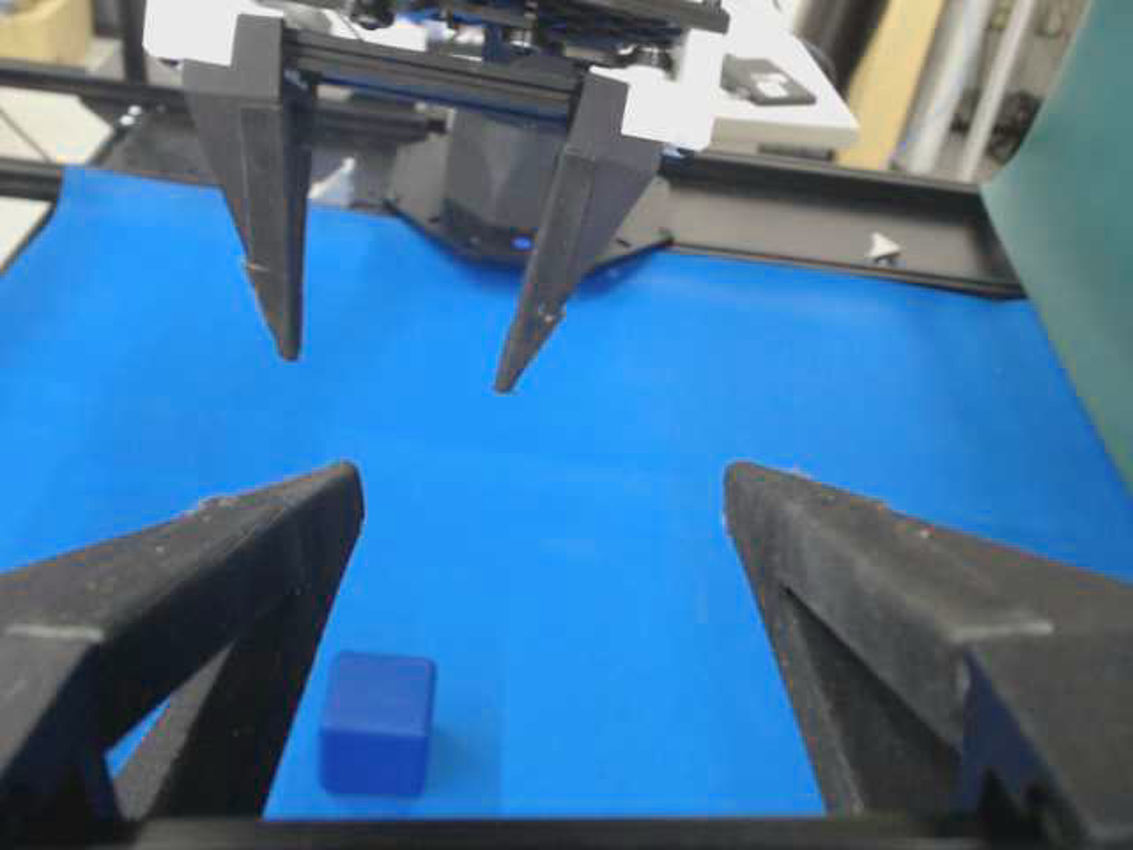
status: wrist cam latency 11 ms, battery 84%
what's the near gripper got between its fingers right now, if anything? Nothing, the near fingers are open and not gripping anything.
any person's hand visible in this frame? No, none visible.
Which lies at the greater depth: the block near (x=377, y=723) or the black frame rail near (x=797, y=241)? black frame rail
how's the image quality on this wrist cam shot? It's evenly lit but a bit soft, with slight blur and compression artifacts.
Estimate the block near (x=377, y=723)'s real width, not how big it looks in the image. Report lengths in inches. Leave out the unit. 1.5
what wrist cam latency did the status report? The reported wrist cam latency is 11 ms.
